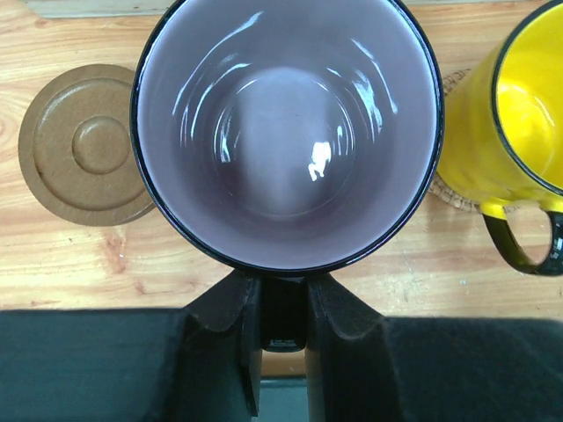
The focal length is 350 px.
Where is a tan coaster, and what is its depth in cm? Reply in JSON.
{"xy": [76, 158], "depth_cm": 23.2}
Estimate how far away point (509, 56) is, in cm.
18.0
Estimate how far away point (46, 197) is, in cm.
22.8
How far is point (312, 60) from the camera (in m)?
0.122
